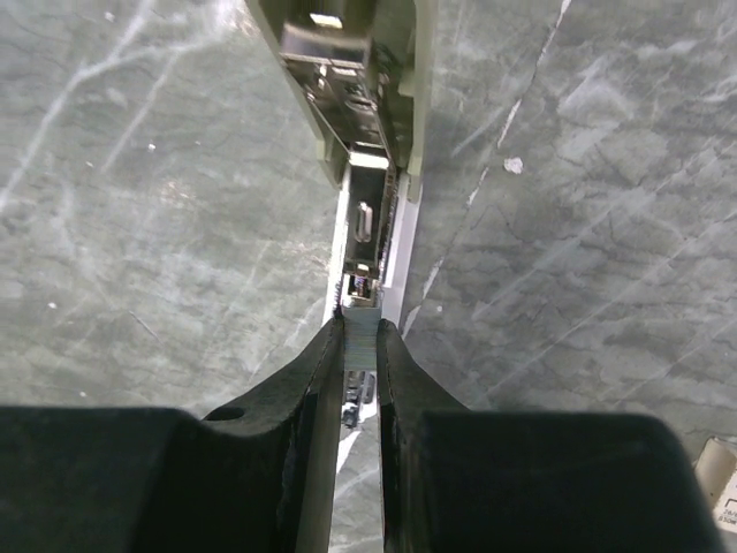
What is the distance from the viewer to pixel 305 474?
0.068 metres

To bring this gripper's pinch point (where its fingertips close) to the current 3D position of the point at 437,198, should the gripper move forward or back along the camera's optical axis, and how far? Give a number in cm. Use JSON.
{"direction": "forward", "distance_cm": 2.3}

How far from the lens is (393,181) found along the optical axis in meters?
0.132

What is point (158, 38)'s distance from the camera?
17.3 centimetres

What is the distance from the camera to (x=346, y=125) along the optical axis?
0.318ft

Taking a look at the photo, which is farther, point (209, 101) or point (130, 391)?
point (130, 391)

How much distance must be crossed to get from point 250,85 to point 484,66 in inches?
3.43

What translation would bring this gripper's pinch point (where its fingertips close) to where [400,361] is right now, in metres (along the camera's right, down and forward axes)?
(0.011, 0.002, -0.044)

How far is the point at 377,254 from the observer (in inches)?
5.66

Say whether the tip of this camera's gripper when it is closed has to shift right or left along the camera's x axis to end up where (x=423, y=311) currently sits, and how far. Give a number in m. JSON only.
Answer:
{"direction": "right", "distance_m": 0.024}

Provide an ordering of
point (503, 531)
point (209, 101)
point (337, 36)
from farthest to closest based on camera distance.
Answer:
point (209, 101)
point (337, 36)
point (503, 531)

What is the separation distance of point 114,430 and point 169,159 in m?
0.173

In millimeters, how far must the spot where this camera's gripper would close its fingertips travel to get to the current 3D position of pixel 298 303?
49

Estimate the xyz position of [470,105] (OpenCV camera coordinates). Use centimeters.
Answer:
(3.4, -6.1, 16.4)

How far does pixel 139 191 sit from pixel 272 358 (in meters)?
0.089

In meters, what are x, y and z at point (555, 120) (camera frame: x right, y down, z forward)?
(0.064, -0.055, 0.161)

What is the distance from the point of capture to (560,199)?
0.167 m

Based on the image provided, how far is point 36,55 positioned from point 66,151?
0.124 feet

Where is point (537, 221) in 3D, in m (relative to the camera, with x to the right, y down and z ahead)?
(0.060, -0.020, 0.170)

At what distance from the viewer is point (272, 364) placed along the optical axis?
19.7 centimetres

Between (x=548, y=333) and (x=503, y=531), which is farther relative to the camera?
(x=548, y=333)

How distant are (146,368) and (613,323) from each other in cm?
20.0

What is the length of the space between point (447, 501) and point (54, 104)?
0.222 m

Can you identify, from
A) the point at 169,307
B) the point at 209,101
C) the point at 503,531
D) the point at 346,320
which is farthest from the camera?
the point at 169,307

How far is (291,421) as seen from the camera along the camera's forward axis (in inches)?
2.72

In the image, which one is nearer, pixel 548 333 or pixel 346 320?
pixel 346 320

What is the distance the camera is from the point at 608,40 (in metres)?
0.153
